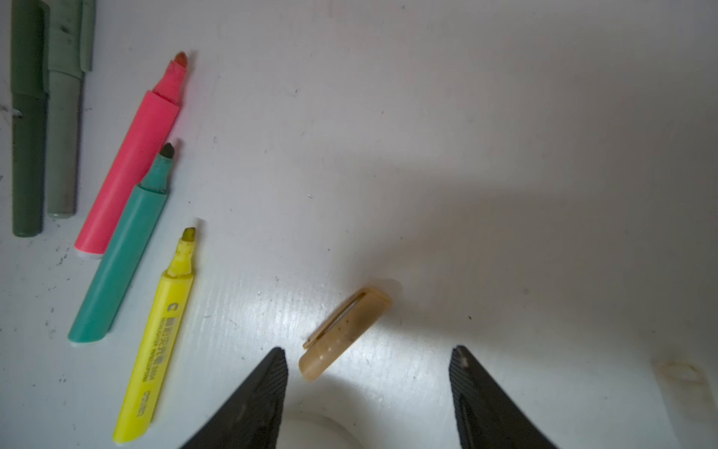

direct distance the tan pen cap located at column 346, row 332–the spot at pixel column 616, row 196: 14 centimetres
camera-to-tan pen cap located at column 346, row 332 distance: 13 centimetres
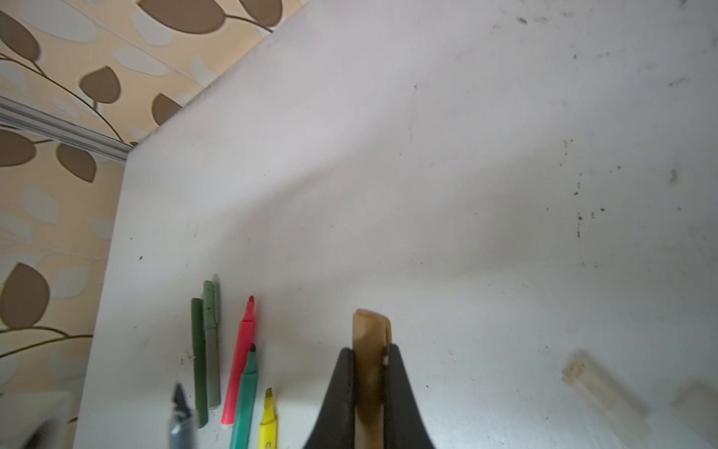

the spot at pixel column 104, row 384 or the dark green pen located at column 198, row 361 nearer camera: the dark green pen located at column 198, row 361
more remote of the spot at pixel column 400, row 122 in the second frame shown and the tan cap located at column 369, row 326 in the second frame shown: the spot at pixel column 400, row 122 in the second frame shown
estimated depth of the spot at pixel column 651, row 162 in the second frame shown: 15 centimetres
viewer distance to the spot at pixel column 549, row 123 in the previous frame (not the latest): 12 centimetres
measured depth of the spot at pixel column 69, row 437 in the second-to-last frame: 16 centimetres
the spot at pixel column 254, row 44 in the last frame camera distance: 44 centimetres
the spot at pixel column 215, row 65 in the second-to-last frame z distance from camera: 14 centimetres
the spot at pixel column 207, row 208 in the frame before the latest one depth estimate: 14 centimetres
